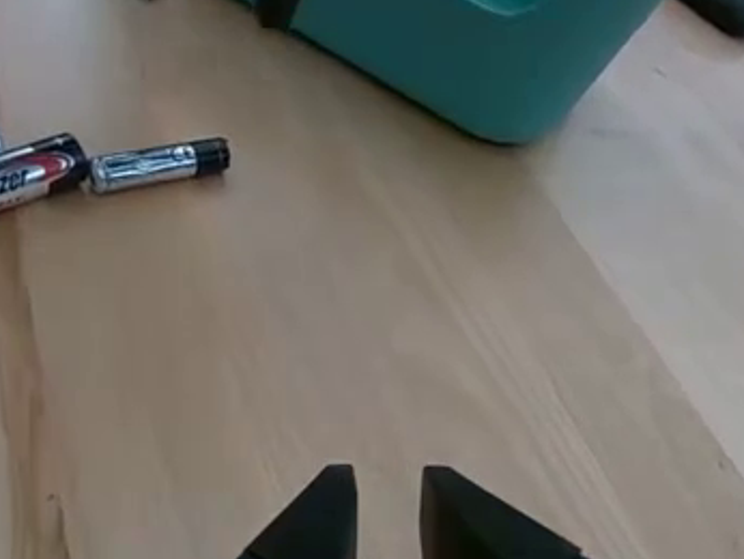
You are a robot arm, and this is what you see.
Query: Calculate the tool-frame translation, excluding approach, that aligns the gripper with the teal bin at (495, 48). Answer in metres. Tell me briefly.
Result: Shift 0.048 m right and 0.075 m up.
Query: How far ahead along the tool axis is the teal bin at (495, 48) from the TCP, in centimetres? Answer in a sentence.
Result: Projected onto the approach axis, the distance from the fingertips to the teal bin at (495, 48) comes to 16.5 cm.
